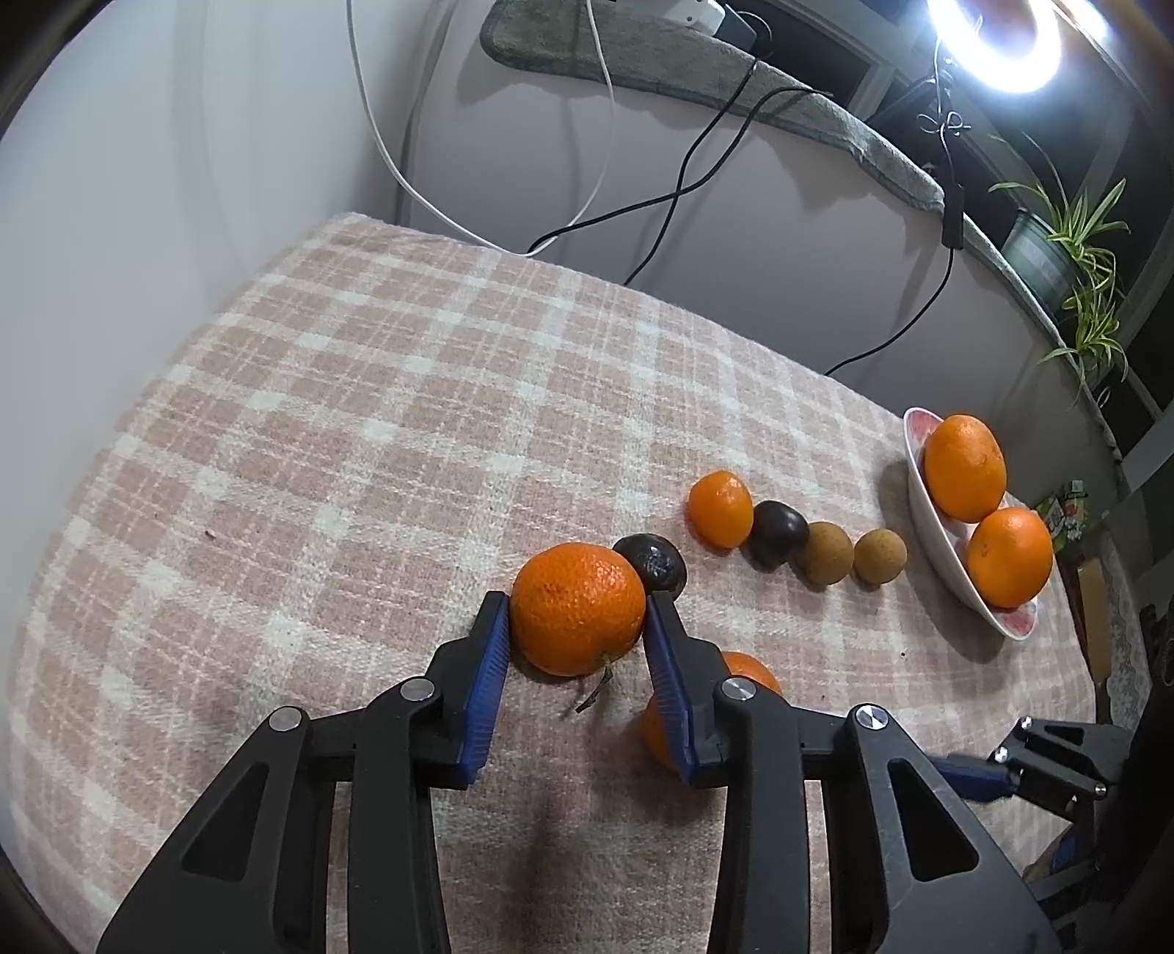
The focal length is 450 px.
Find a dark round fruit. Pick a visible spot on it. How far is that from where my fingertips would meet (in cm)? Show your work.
Where the fingertips would meet: at (577, 605), depth ≈ 13.1 cm
Dark round fruit: at (658, 561), depth ≈ 13.3 cm
Ahead = object depth - fingertip depth = 13.3 - 13.1 = 0.2 cm
Right of the fingertips ≈ 2.4 cm
Down from the fingertips ≈ -1.3 cm
Straight-line distance = √(ahead² + right² + down²) = √(0.2² + 2.4² + (-1.3)²) = 2.7 cm
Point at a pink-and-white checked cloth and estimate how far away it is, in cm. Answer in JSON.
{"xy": [405, 412], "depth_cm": 15.7}
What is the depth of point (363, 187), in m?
0.265
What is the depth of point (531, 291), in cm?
22.5
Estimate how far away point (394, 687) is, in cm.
7.6
